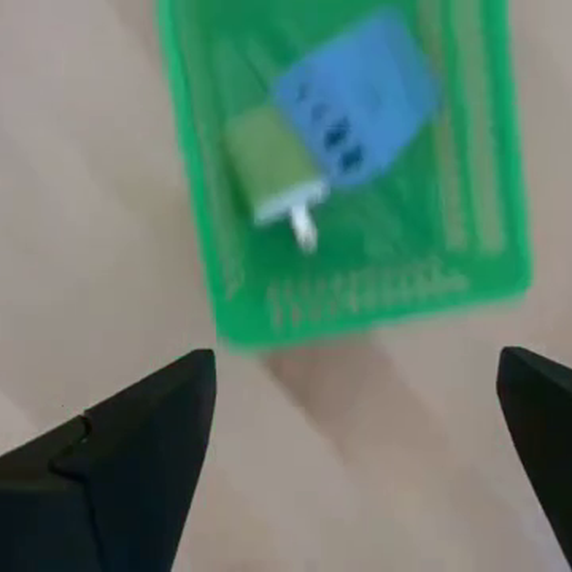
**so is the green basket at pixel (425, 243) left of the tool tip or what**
no

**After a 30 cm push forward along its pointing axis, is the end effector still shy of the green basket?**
no

